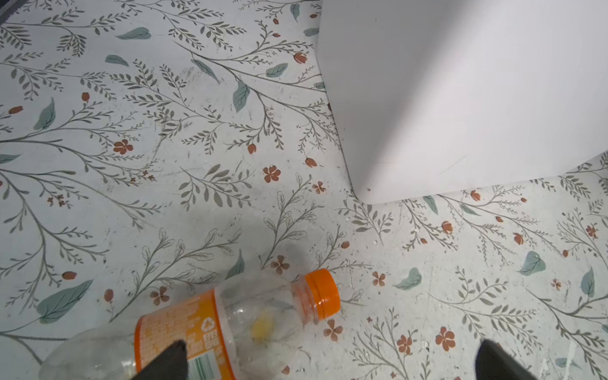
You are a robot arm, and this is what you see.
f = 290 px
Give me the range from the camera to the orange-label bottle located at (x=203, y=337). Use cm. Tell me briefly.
15.8 centimetres.
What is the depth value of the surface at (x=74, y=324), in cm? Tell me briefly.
About 20.7 centimetres.
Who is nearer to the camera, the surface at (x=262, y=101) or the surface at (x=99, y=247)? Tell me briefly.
Pretty sure it's the surface at (x=99, y=247).
